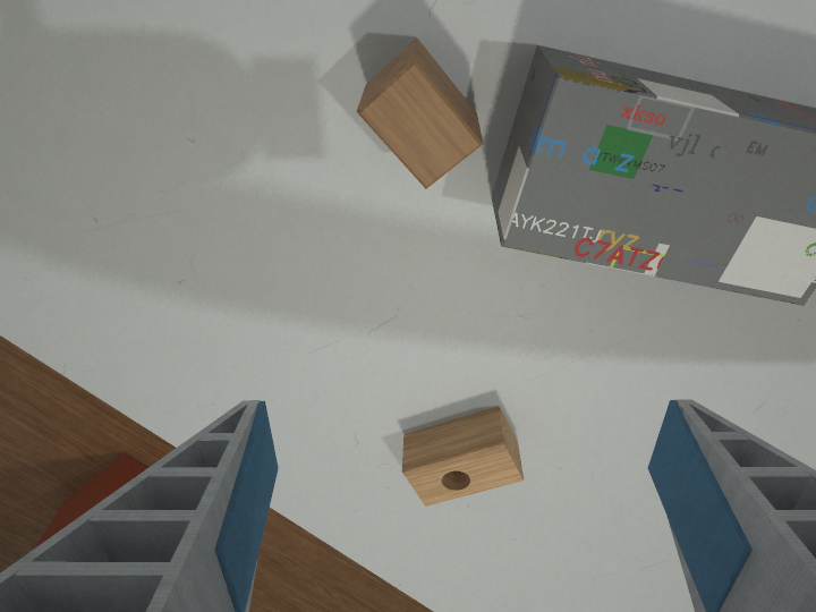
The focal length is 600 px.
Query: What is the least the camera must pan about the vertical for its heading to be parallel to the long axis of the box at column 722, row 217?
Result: 81°
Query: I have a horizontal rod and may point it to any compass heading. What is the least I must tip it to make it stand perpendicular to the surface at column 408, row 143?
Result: 90°
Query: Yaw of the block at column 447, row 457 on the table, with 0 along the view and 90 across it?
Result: 62°
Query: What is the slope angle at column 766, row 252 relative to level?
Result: 0°
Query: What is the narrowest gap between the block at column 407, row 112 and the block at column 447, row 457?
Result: 16.1 cm
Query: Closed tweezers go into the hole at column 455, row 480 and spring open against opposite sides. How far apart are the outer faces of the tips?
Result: 1.7 cm
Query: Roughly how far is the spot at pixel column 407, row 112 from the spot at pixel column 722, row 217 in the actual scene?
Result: 12.6 cm
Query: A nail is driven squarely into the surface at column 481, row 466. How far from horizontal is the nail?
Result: 90°
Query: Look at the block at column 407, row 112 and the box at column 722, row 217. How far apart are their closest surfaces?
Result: 1.7 cm
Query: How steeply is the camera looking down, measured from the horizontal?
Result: 56°
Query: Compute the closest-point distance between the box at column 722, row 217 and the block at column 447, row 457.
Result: 12.8 cm
